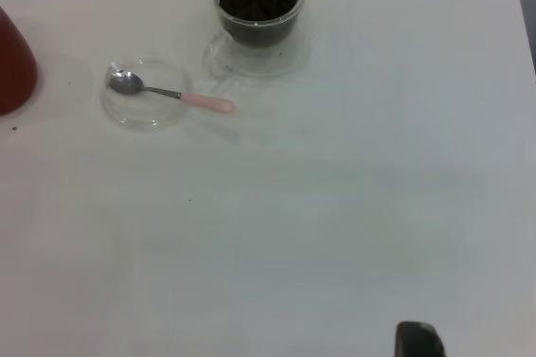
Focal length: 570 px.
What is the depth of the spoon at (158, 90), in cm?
56.6
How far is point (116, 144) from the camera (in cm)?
54.5
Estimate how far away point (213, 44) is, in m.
0.608
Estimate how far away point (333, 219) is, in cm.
51.4
